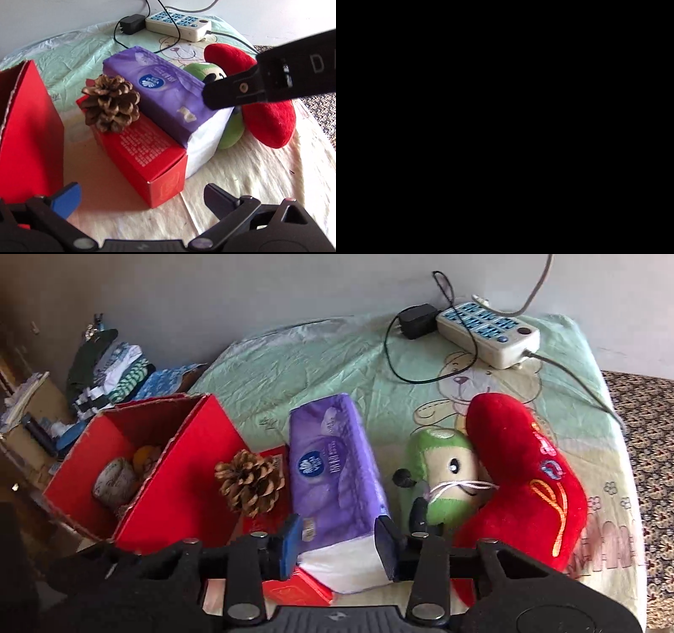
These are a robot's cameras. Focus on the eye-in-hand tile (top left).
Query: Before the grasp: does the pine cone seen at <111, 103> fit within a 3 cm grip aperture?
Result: no
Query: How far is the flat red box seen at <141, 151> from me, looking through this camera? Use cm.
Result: 16.5
